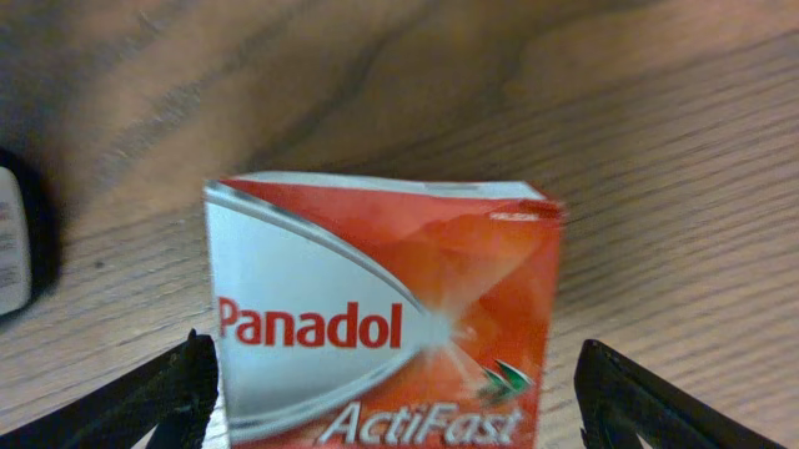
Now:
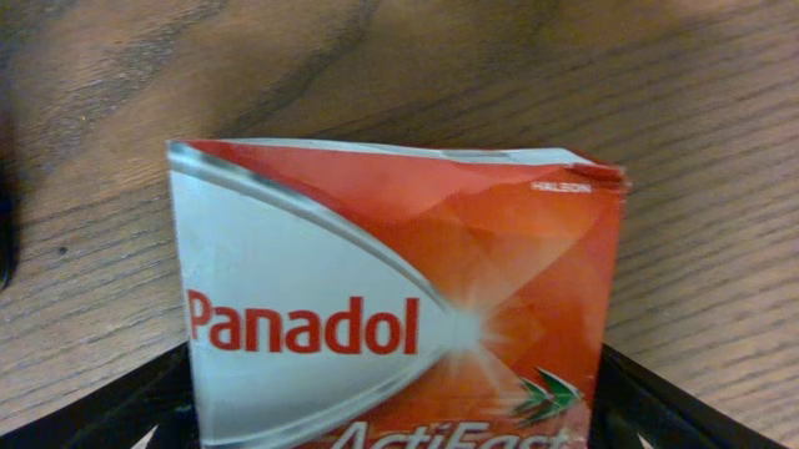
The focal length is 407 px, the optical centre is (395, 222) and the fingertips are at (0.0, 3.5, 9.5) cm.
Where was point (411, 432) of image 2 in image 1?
[396, 411]
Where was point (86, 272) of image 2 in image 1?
[119, 284]
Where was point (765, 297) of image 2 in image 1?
[696, 306]
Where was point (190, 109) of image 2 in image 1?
[215, 145]
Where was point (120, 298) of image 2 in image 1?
[148, 307]
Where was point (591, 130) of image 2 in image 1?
[547, 166]
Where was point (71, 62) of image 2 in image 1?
[115, 108]
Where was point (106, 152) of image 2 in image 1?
[142, 182]
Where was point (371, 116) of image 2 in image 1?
[368, 152]
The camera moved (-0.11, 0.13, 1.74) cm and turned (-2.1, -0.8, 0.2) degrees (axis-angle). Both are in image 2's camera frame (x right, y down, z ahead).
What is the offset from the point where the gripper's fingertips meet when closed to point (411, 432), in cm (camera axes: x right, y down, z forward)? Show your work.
Same point in image 1: (396, 411)
Lens distortion: small
Corrected for the turn = (396, 411) rotated by (2.1, 0.8, -0.2) degrees = (402, 393)
Parallax in y = 393 - 432 = -39 px
Pixels from centre = 393 - 222 = 171 px
Depth = (focal length · move down - pixels from centre · move ahead) / parallax = (407 · 0.13 - 171 · 1.74) / (-39) = (52.91 - 297.54) / (-39) = -244.63 / (-39) = 6.3 cm
Right of the camera = (x - centre x) · depth / focal length = (411 - 395) · 6.3 / 407 = 0.2 cm
Down from the camera = (y - centre y) · depth / focal length = (432 - 222) · 6.3 / 407 = 3.3 cm
From the fingertips = (right, down, depth) - fingertips = (0.2, 3.3, 6.3) - (0.0, 3.5, 9.5) = (0.2, -0.2, -3.2) cm
Between the fingers? maybe
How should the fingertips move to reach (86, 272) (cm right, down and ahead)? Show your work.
Same point in image 1: (119, 284)
Lens distortion: small
Corrected for the turn = (119, 284) rotated by (2.1, 0.8, -0.2) degrees = (129, 269)
Parallax in x = 129 - 86 = 43 px
Pixels from centre = 129 - 395 = -266 px
Depth = (focal length · move right - pixels from centre · move ahead) / parallax = (407 · (-0.11) - (-266) · 1.74) / 43 = (-44.77 - (-462.84)) / 43 = 418.07 / 43 = 9.7 cm
Right of the camera = (x - centre x) · depth / focal length = (86 - 395) · 9.7 / 407 = -7.4 cm
Down from the camera = (y - centre y) · depth / focal length = (272 - 222) · 9.7 / 407 = 1.2 cm
From the fingertips = (right, down, depth) - fingertips = (-7.4, 1.2, 9.7) - (0.0, 3.5, 9.5) = (-7.4, -2.3, 0.2) cm
Between the fingers? no
